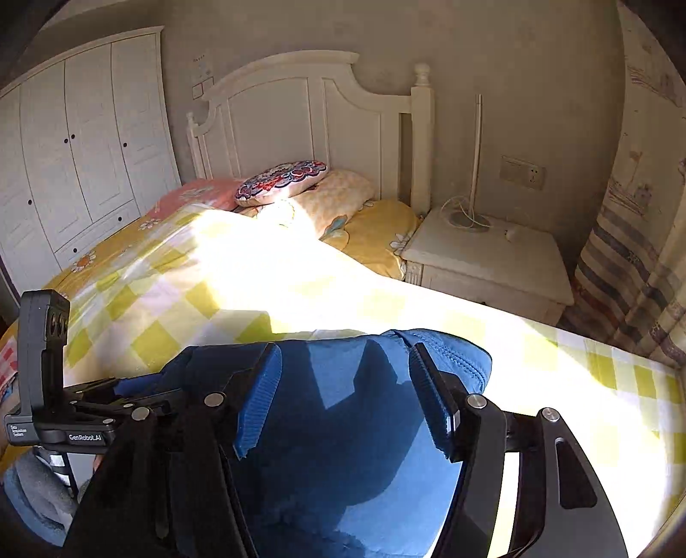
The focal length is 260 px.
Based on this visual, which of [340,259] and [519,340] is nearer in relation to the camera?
[519,340]

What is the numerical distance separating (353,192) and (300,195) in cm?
19.7

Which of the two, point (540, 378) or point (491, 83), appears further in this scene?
point (491, 83)

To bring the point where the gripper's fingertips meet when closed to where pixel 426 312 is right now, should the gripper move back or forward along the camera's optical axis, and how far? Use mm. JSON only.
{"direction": "forward", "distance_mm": 210}

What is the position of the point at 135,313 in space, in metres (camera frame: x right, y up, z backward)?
(-0.307, -0.042, -0.298)

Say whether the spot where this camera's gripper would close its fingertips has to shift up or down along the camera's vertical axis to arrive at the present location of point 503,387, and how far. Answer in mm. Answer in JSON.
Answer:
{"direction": "down", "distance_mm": 77}

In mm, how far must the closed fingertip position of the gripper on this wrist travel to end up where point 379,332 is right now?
197

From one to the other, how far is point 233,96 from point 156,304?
1288 millimetres

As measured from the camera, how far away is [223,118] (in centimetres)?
116.5

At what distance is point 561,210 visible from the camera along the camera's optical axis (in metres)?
0.705

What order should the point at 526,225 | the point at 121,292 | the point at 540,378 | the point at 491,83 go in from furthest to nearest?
1. the point at 526,225
2. the point at 491,83
3. the point at 121,292
4. the point at 540,378

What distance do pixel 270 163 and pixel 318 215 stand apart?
2.054ft

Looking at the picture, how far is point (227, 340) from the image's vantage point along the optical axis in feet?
1.055

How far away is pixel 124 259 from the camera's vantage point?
0.417 meters

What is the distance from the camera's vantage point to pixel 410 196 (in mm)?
979

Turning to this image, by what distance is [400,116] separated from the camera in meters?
0.798

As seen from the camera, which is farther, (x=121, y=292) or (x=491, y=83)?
(x=491, y=83)

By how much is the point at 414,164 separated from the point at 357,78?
0.420 m

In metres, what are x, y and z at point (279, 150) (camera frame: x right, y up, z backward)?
(-0.316, 0.645, -1.133)

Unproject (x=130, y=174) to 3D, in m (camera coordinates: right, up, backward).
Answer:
(-1.611, 0.824, -1.379)

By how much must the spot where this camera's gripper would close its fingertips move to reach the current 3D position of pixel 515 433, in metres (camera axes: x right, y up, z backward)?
(0.049, -0.007, 0.073)

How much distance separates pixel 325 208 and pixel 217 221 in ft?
1.374

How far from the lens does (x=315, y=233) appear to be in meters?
0.797

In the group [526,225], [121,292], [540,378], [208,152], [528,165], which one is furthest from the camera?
[208,152]

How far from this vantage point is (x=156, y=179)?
1589mm

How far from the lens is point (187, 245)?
16.24 inches

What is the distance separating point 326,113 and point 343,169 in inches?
10.13
